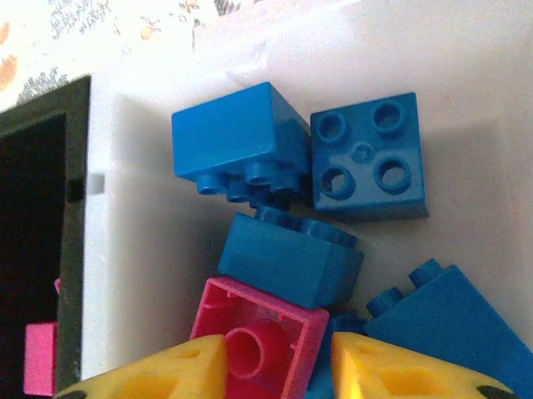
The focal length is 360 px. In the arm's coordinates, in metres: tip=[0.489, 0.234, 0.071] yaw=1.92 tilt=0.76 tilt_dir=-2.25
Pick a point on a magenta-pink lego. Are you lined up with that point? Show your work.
Magenta-pink lego: pixel (274, 337)
Spot straight below the gripper: (280, 351)
Gap right in the picture ≈ 0.000 m
Gap up in the picture ≈ 0.004 m
Picture right, in the arm's axes = (cos(yaw), sin(yaw)) = (cos(1.92), sin(1.92)) = (-0.342, 0.940)
Picture up, in the arm's axes = (-sin(yaw), cos(yaw)) = (-0.940, -0.342)
Move = gap right × picture right + gap up × picture up = 0.000 × (-0.342, 0.940) + 0.004 × (-0.940, -0.342) = (-0.004, -0.001) m
Goal = tip + move = (0.489, 0.234) + (-0.004, -0.001) = (0.485, 0.233) m
Distance to move = √((-0.004)² + (-0.001)²) = 0.004 m
Lined up (within 0.02 m)? 0.004 < 0.02, so yes
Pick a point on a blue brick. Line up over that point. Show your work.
Blue brick: pixel (368, 169)
Spot straight below the gripper: (280, 351)
Gap right in the picture ≈ 0.025 m
Gap up in the picture ≈ 0.048 m
Picture right, in the arm's axes = (cos(yaw), sin(yaw)) = (cos(1.92), sin(1.92)) = (-0.342, 0.940)
Picture up, in the arm's axes = (-sin(yaw), cos(yaw)) = (-0.940, -0.342)
Move = gap right × picture right + gap up × picture up = 0.025 × (-0.342, 0.940) + 0.048 × (-0.940, -0.342) = (-0.054, 0.007) m
Goal = tip + move = (0.489, 0.234) + (-0.054, 0.007) = (0.435, 0.241) m
Distance to move = √((-0.054)² + 0.007²) = 0.054 m
Lined up to begin with (within 0.02 m)? 0.054 ≥ 0.02, so no
